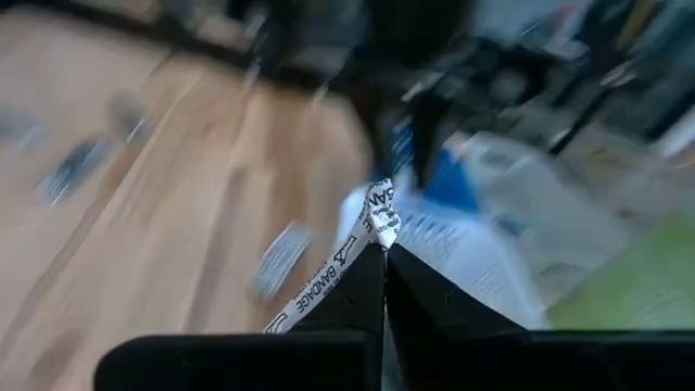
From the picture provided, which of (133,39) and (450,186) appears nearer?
(450,186)

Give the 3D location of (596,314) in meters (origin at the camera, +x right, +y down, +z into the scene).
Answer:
(0.190, 0.094, 0.273)

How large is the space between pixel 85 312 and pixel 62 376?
0.040 m

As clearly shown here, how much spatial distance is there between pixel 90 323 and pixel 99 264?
0.046 metres

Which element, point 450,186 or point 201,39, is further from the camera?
point 201,39

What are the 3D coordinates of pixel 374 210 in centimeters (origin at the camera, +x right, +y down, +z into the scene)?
(0.6, 0.5, 11.0)

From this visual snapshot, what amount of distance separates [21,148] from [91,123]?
2.57 inches

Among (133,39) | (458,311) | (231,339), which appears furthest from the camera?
(133,39)

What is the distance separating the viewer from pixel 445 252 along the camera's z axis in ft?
1.081

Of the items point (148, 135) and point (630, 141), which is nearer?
point (148, 135)

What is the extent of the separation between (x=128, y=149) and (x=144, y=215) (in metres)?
0.092

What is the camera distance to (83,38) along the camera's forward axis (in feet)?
1.519

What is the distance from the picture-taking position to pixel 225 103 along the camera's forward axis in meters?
0.469

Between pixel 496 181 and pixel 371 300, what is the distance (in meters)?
0.490

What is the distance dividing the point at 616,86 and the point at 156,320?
3.110m

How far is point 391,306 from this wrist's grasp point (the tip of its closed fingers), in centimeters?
2.4

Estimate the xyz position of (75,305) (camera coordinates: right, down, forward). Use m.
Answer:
(-0.186, 0.074, 0.231)

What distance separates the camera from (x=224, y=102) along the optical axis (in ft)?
1.537

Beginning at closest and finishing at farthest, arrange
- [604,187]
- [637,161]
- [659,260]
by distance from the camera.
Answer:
[659,260] < [604,187] < [637,161]

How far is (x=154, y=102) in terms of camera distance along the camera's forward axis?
1.373 feet

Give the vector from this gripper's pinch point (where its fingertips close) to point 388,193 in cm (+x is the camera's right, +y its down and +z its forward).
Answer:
(0.1, -1.9, 0.8)

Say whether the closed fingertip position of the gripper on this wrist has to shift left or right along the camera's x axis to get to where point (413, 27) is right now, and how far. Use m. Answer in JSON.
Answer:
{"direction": "right", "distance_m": 0.026}

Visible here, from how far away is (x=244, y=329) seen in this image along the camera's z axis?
10.20 inches

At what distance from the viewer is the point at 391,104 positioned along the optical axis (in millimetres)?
221

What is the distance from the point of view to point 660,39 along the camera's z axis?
3.511 meters

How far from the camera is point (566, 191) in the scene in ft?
1.482

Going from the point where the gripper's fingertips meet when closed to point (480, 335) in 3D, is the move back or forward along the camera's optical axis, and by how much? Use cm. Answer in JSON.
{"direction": "back", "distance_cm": 5.4}
